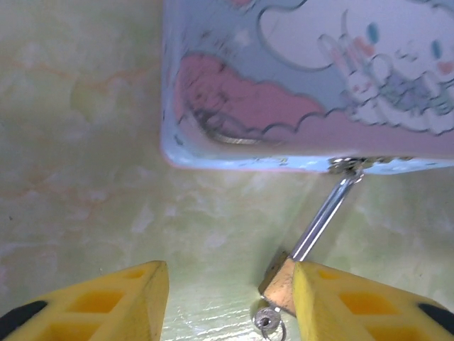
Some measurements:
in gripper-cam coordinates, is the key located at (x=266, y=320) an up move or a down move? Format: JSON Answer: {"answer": "down"}
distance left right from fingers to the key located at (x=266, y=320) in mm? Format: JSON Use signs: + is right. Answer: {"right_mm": 20}
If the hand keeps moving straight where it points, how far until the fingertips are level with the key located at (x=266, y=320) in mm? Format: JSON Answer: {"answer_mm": 25}
